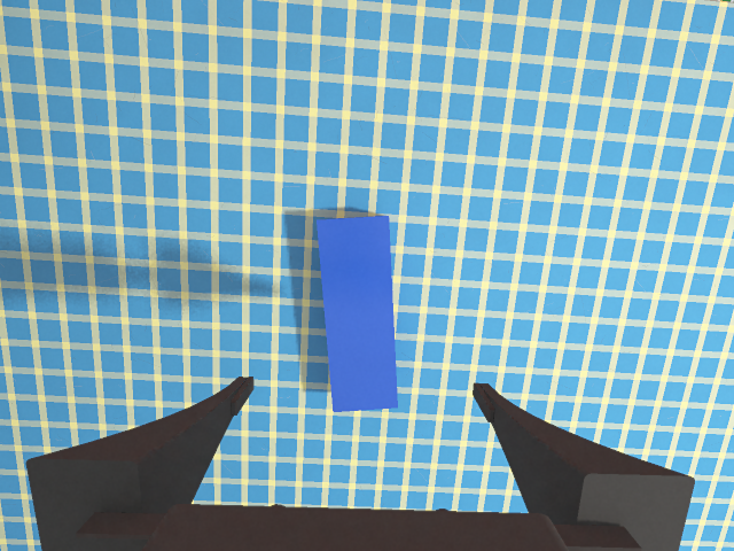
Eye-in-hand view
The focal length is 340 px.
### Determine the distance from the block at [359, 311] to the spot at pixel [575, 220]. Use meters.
About 0.171 meters apart.

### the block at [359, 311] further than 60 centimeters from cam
no

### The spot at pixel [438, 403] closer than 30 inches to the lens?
yes

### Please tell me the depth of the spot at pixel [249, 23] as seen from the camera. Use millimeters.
Maybe 217 millimeters.

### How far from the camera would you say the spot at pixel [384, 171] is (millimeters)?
Depth: 236 millimeters.

